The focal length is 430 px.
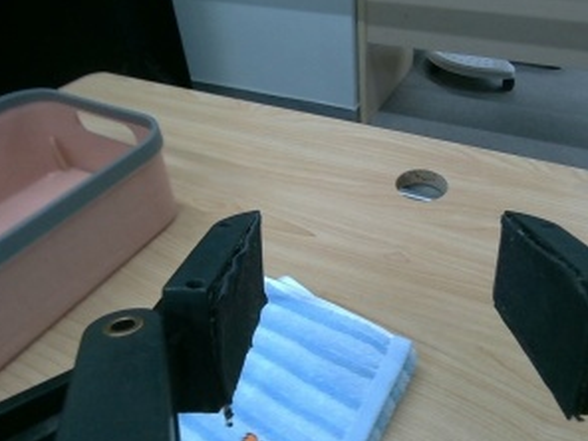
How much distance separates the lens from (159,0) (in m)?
1.354

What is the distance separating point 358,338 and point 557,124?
5.194 feet

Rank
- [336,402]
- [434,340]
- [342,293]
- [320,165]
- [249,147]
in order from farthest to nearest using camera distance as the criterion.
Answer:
[249,147]
[320,165]
[342,293]
[434,340]
[336,402]

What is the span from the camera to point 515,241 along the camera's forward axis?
0.285 feet

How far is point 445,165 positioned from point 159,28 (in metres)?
1.288

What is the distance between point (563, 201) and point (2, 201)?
532 millimetres

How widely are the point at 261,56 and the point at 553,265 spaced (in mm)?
1681

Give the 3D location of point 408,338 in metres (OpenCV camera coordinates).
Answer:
(0.077, 0.080, 0.285)

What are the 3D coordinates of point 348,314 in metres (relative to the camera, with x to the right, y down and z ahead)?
(0.036, 0.061, 0.278)

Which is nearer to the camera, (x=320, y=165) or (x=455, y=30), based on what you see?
(x=320, y=165)

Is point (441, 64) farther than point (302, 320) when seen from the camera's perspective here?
Yes

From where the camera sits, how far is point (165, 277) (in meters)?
0.357

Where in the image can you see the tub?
(44, 203)

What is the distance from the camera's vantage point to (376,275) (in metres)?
0.329

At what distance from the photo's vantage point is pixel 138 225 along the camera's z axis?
1.205 feet

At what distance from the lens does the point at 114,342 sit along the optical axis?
0.065 m

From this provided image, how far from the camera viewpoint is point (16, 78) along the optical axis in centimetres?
141.5

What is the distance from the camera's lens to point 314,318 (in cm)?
28.3
